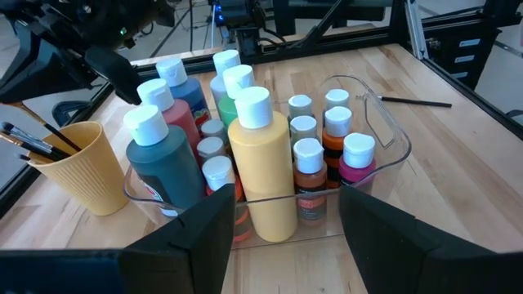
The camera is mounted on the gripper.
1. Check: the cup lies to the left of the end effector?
yep
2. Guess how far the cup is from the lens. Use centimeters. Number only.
30.3
